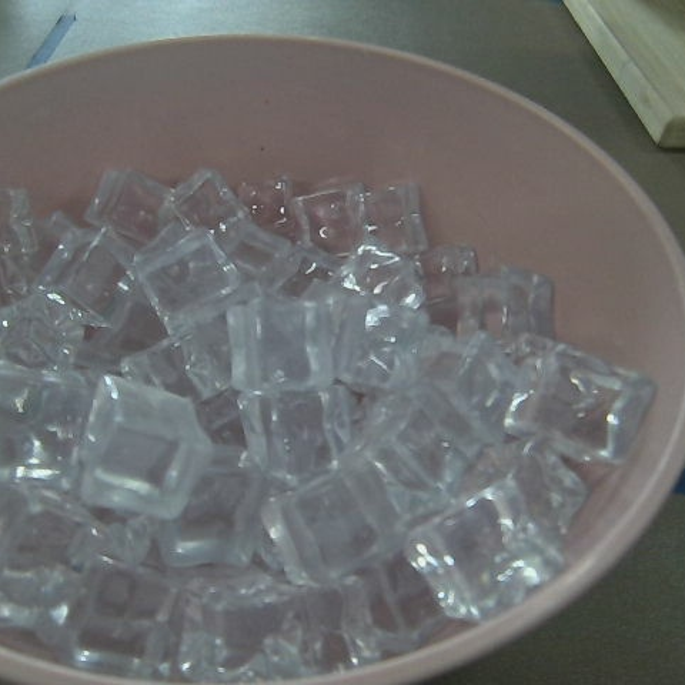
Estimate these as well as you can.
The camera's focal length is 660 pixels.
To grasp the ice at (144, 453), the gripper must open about 2.5 cm.
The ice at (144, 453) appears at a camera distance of 13.6 cm.
